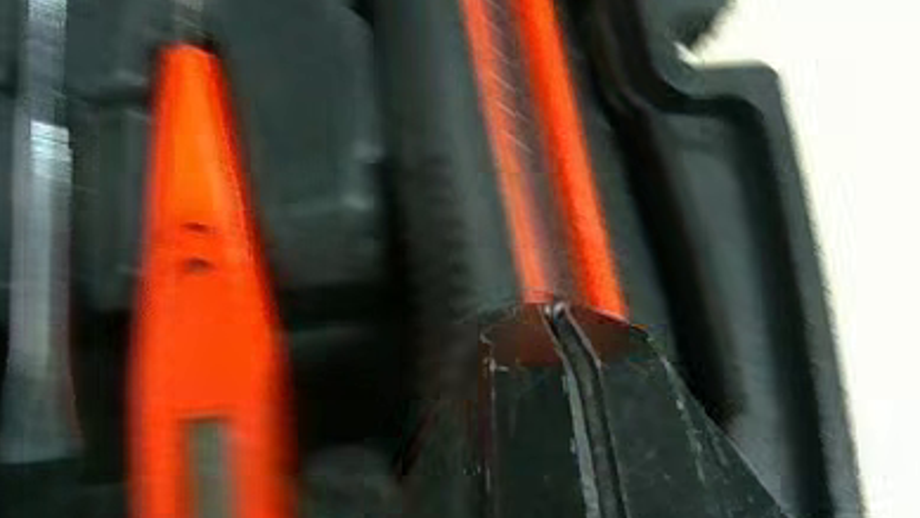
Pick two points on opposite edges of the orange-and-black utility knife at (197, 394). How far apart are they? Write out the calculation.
Physical size: about 1.8 cm
Edges: (131, 398), (287, 390)
Size in the image = sqrt((287 - 131)^2 + (398 - 390)^2) = 156 px
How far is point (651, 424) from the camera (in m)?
0.07
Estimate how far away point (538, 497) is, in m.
0.06
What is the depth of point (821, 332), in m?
0.12
